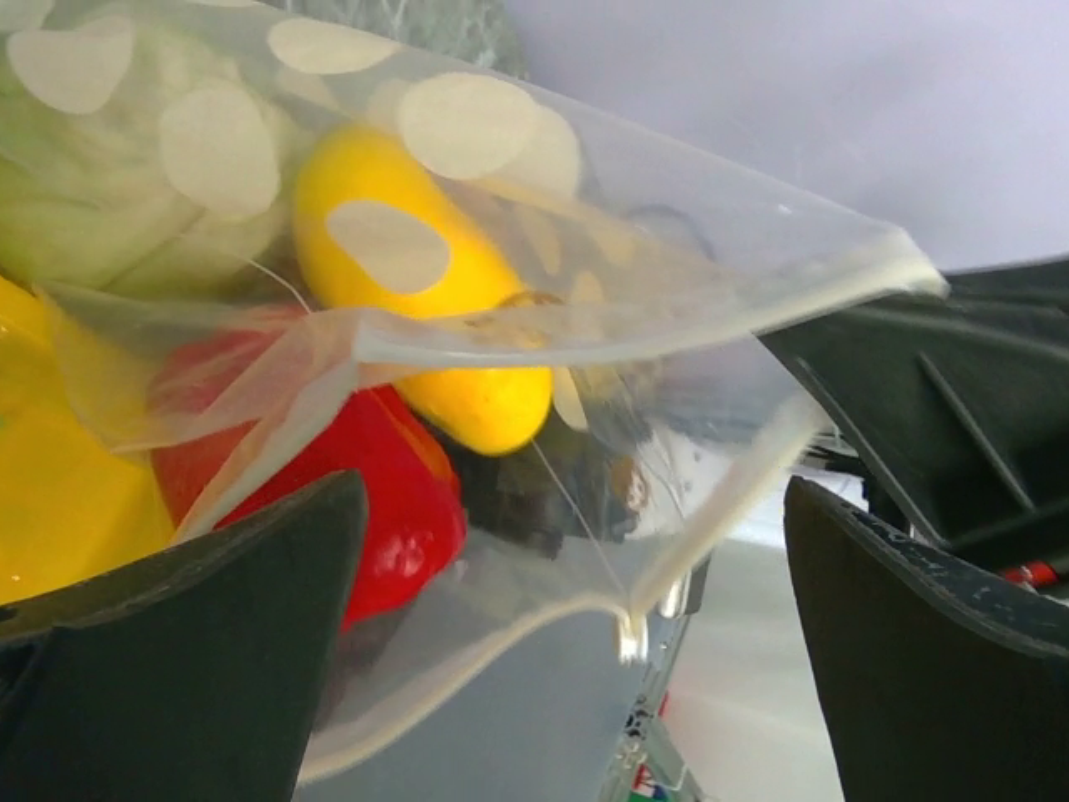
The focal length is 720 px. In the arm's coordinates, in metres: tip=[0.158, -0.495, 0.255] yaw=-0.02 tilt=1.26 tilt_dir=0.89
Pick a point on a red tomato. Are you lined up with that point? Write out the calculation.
Red tomato: pixel (376, 441)
Spot straight below the gripper: (13, 438)
Offset right in the picture: about 0.011 m
Offset up in the picture: about 0.006 m
Picture right, in the arm's axes = (cos(yaw), sin(yaw)) = (cos(-0.02), sin(-0.02)) = (1.000, -0.020)
Picture up, in the arm's axes = (-sin(yaw), cos(yaw)) = (0.020, 1.000)
Move = offset right * picture right + offset up * picture up = 0.011 * (1.000, -0.020) + 0.006 * (0.020, 1.000) = (0.011, 0.006) m
Goal = tip + move = (0.158, -0.495) + (0.011, 0.006) = (0.169, -0.489) m
Distance to move = sqrt(0.011^2 + 0.006^2) = 0.013 m
Lined up (within 0.02 m)? 0.013 < 0.02, so yes
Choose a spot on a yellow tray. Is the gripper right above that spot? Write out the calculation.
Yellow tray: pixel (30, 510)
Spot straight below the gripper: (13, 438)
Offset right in the picture: about 0.006 m
Offset up in the picture: about -0.027 m
Picture right, in the arm's axes = (cos(yaw), sin(yaw)) = (cos(-0.02), sin(-0.02)) = (1.000, -0.020)
Picture up, in the arm's axes = (-sin(yaw), cos(yaw)) = (0.020, 1.000)
Move = offset right * picture right + offset up * picture up = 0.006 * (1.000, -0.020) + (-0.027) * (0.020, 1.000) = (0.005, -0.027) m
Goal = tip + move = (0.158, -0.495) + (0.005, -0.027) = (0.163, -0.522) m
Distance to move = sqrt(0.005^2 + (-0.027)^2) = 0.027 m
Lined up (within 0.02 m)? 0.027 >= 0.02, so no
